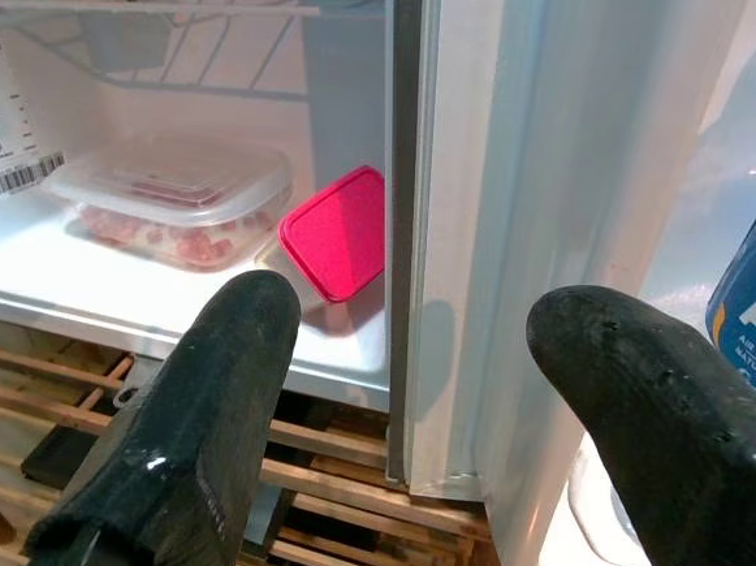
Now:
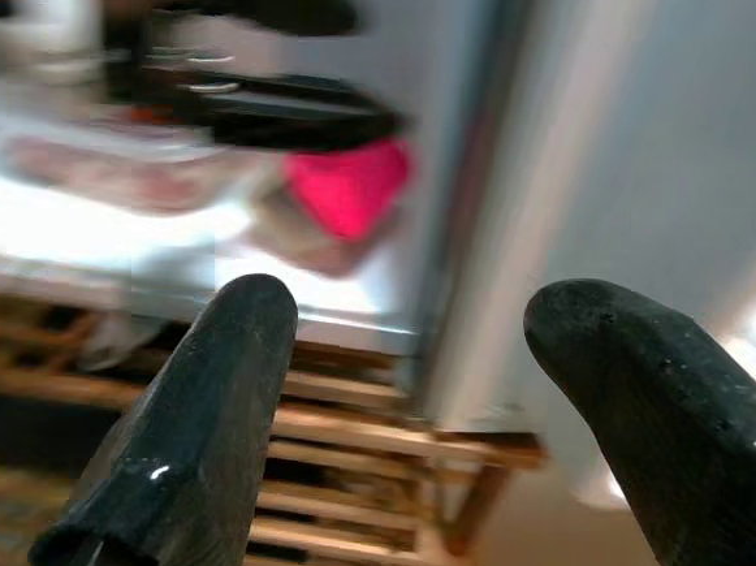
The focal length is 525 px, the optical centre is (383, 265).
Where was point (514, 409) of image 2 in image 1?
[472, 474]
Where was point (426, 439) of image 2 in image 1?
[404, 502]
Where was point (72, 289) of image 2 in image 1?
[114, 338]
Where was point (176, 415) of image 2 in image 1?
on the gripper
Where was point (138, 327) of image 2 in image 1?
hidden
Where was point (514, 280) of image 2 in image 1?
[439, 339]
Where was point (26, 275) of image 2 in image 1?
[81, 324]
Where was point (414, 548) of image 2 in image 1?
out of view
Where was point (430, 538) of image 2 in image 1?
out of view
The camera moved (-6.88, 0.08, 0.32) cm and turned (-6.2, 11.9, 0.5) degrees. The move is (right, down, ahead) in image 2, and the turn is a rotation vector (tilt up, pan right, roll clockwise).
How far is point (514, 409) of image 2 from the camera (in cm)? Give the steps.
Match in image 1: (472, 474)
Lens distortion: small
Without the rotation = (472, 474) rotated by (6.2, -11.9, -0.5) degrees = (362, 408)
Parallax in x = 362 - 514 = -152 px
Pixels from centre = 362 - 383 = -21 px
Depth = (focal length * move right - pixels from centre * move ahead) / parallax = (525 * (-6.88) - (-21) * 0.32) / (-152) = (-3612 - (-6.72)) / (-152) = -3605.28 / (-152) = 23.7 cm
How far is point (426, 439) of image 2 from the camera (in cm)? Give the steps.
Match in image 1: (404, 502)
Lens distortion: small
Without the rotation = (404, 502) rotated by (6.2, -11.9, -0.5) degrees = (297, 439)
Parallax in x = 297 - 426 = -129 px
Pixels from centre = 297 - 383 = -86 px
Depth = (focal length * move right - pixels from centre * move ahead) / parallax = (525 * (-6.88) - (-86) * 0.32) / (-129) = (-3612 - (-27.52)) / (-129) = -3584.48 / (-129) = 27.8 cm
